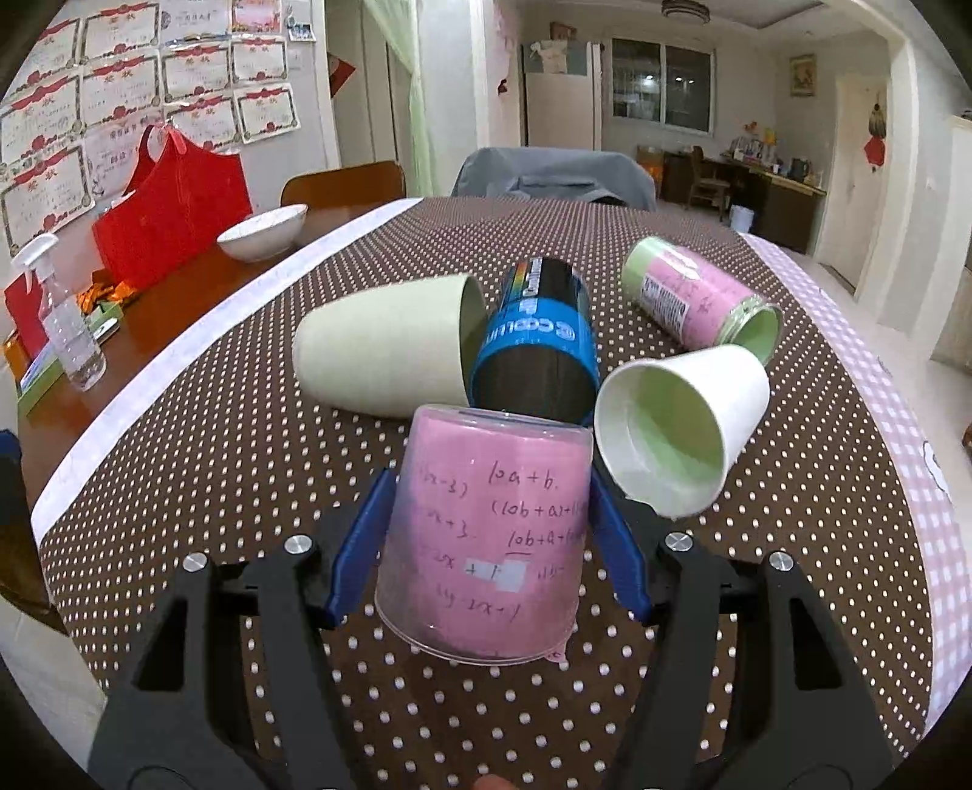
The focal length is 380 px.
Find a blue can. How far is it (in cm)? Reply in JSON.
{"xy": [535, 353], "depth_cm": 17.0}
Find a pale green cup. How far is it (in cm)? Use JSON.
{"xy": [383, 359], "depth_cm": 17.7}
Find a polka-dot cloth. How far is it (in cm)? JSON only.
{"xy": [243, 462], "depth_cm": 19.1}
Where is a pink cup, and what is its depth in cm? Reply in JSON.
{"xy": [486, 535], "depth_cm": 8.7}
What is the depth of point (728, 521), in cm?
15.1
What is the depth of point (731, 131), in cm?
331.0
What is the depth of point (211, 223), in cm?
66.1
